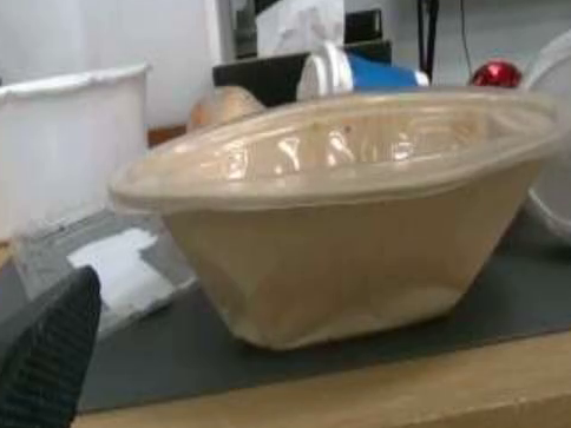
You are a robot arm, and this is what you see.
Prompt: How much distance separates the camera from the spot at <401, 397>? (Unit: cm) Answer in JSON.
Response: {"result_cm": 20.2}

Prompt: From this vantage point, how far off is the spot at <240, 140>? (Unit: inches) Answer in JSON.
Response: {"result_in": 11.6}

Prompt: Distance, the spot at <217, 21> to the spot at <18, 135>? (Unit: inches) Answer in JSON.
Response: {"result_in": 15.6}

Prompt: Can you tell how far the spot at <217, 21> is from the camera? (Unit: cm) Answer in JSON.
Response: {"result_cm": 77.2}

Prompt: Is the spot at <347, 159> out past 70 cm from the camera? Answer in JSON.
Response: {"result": false}

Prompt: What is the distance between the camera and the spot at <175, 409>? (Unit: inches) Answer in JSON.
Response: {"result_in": 8.5}

